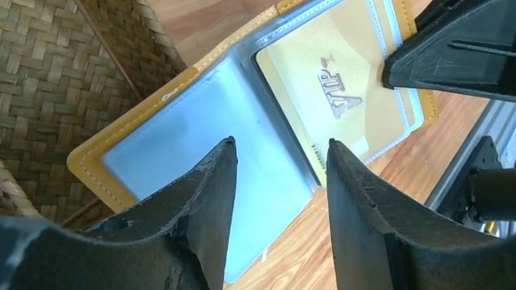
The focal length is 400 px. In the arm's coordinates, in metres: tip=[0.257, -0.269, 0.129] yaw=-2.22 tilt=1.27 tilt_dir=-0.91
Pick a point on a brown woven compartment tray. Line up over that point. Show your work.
Brown woven compartment tray: at (17, 6)
Where the gripper would land: (152, 173)
Offset right in the picture ≈ -0.083 m
Offset up in the picture ≈ 0.078 m
Picture right, in the arm's axes = (cos(yaw), sin(yaw)) = (cos(-2.22), sin(-2.22)) = (-0.605, -0.797)
Picture up, in the arm's axes = (-sin(yaw), cos(yaw)) = (0.797, -0.605)
Move = offset right * picture right + offset up * picture up = -0.083 * (-0.605, -0.797) + 0.078 * (0.797, -0.605) = (0.112, 0.019) m
New position = tip + move = (0.257, -0.269) + (0.112, 0.019) = (0.369, -0.250) m
Distance to move = sqrt(0.112^2 + 0.019^2) = 0.114 m
Lined up before the move (within 0.02 m)? 0.114 >= 0.02, so no
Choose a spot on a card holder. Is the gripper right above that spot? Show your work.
Card holder: at (236, 98)
Where the gripper would land: (152, 173)
Offset right in the picture ≈ -0.008 m, ignoring height (the point only appears right of the landing spot because of the viewpoint)
Offset up in the picture ≈ 0.023 m
Picture right, in the arm's axes = (cos(yaw), sin(yaw)) = (cos(-2.22), sin(-2.22)) = (-0.605, -0.797)
Picture up, in the arm's axes = (-sin(yaw), cos(yaw)) = (0.797, -0.605)
Move = offset right * picture right + offset up * picture up = -0.008 * (-0.605, -0.797) + 0.023 * (0.797, -0.605) = (0.023, -0.008) m
New position = tip + move = (0.257, -0.269) + (0.023, -0.008) = (0.280, -0.277) m
Distance to move = sqrt(0.023^2 + (-0.008)^2) = 0.024 m
Lined up (within 0.02 m)? 0.024 >= 0.02, so no
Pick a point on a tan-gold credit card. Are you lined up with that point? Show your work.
Tan-gold credit card: at (321, 65)
Where the gripper would land: (152, 173)
Offset right in the picture ≈ 0.022 m
Offset up in the picture ≈ 0.039 m
Picture right, in the arm's axes = (cos(yaw), sin(yaw)) = (cos(-2.22), sin(-2.22)) = (-0.605, -0.797)
Picture up, in the arm's axes = (-sin(yaw), cos(yaw)) = (0.797, -0.605)
Move = offset right * picture right + offset up * picture up = 0.022 * (-0.605, -0.797) + 0.039 * (0.797, -0.605) = (0.018, -0.041) m
New position = tip + move = (0.257, -0.269) + (0.018, -0.041) = (0.275, -0.310) m
Distance to move = sqrt(0.018^2 + (-0.041)^2) = 0.045 m
Lined up (within 0.02 m)? 0.045 >= 0.02, so no
